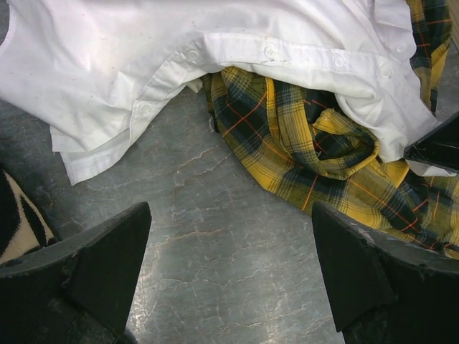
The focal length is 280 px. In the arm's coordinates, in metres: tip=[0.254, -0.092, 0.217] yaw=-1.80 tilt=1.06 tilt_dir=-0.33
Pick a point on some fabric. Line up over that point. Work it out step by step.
Fabric: pixel (26, 233)
Where the gripper would land: (200, 215)
Offset right in the picture ≈ -0.155 m
Offset up in the picture ≈ -0.017 m
Picture right, in the arm's axes = (cos(yaw), sin(yaw)) = (cos(-1.80), sin(-1.80)) = (-0.227, -0.974)
Picture up, in the arm's axes = (-sin(yaw), cos(yaw)) = (0.974, -0.227)
Move = offset right · picture right + offset up · picture up = -0.155 · (-0.227, -0.974) + (-0.017) · (0.974, -0.227) = (0.019, 0.155) m
New position = tip + move = (0.254, -0.092) + (0.019, 0.155) = (0.273, 0.063) m
Length of the move = √(0.019² + 0.155²) = 0.156 m
Lined up before the move (within 0.02 m)? 0.156 ≥ 0.02, so no
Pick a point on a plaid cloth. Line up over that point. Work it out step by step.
Plaid cloth: pixel (289, 132)
Where the gripper would land: (200, 215)
Offset right in the picture ≈ 0.090 m
Offset up in the picture ≈ 0.089 m
Picture right, in the arm's axes = (cos(yaw), sin(yaw)) = (cos(-1.80), sin(-1.80)) = (-0.227, -0.974)
Picture up, in the arm's axes = (-sin(yaw), cos(yaw)) = (0.974, -0.227)
Move = offset right · picture right + offset up · picture up = 0.090 · (-0.227, -0.974) + 0.089 · (0.974, -0.227) = (0.066, -0.108) m
New position = tip + move = (0.254, -0.092) + (0.066, -0.108) = (0.320, -0.200) m
Length of the move = √(0.066² + (-0.108)²) = 0.127 m
Lined up before the move (within 0.02 m)? 0.127 ≥ 0.02, so no
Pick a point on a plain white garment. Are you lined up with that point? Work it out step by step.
Plain white garment: pixel (95, 67)
Where the gripper would land: (200, 215)
Offset right in the picture ≈ -0.123 m
Offset up in the picture ≈ 0.161 m
Picture right, in the arm's axes = (cos(yaw), sin(yaw)) = (cos(-1.80), sin(-1.80)) = (-0.227, -0.974)
Picture up, in the arm's axes = (-sin(yaw), cos(yaw)) = (0.974, -0.227)
Move = offset right · picture right + offset up · picture up = -0.123 · (-0.227, -0.974) + 0.161 · (0.974, -0.227) = (0.185, 0.083) m
New position = tip + move = (0.254, -0.092) + (0.185, 0.083) = (0.439, -0.009) m
Length of the move = √(0.185² + 0.083²) = 0.203 m
Lined up (within 0.02 m)? 0.203 ≥ 0.02, so no
